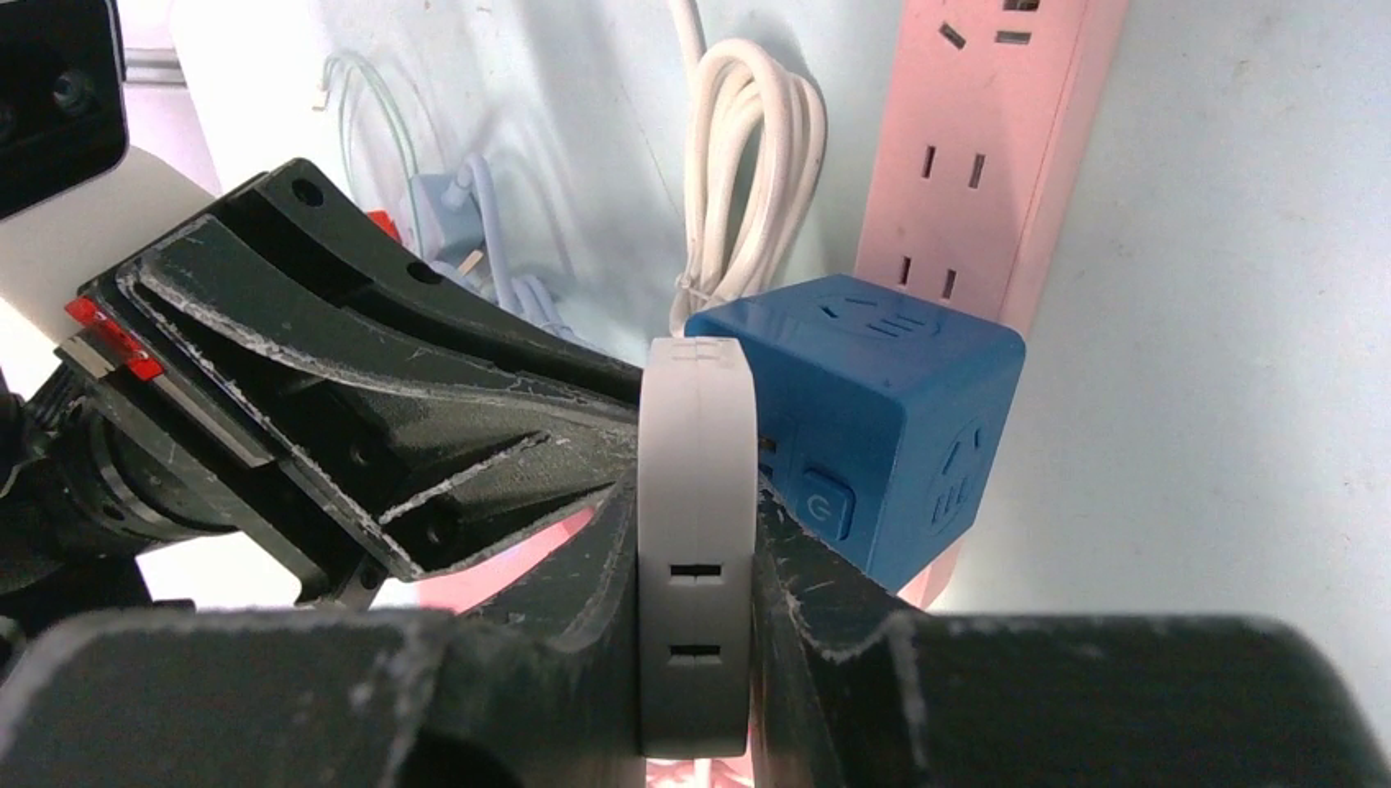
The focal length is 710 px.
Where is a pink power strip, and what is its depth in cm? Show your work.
Location: (1001, 61)
Endpoints: (887, 109), (1078, 168)
Size in pixels = √((1078 - 887)² + (168 - 109)²) = 200 px
True size ≈ 4.8 cm
Depth = focal length · true size / size in pixels = 710 · 4.8 / 200 = 17.0 cm
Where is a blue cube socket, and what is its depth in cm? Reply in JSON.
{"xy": [886, 373], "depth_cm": 14.4}
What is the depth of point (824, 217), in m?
0.231
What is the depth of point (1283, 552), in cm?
16.7
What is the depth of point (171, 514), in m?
0.188
